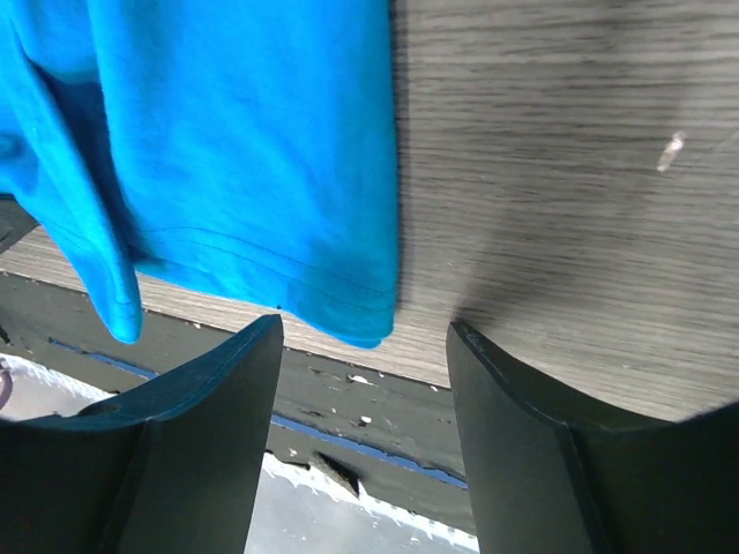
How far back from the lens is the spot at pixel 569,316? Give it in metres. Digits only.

0.128

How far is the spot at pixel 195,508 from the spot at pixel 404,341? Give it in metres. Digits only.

0.099

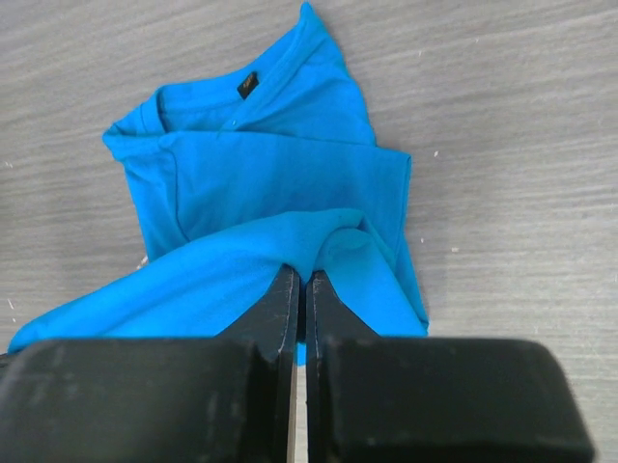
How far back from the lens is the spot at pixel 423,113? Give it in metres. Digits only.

0.243

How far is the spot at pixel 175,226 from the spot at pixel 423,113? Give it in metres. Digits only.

0.203

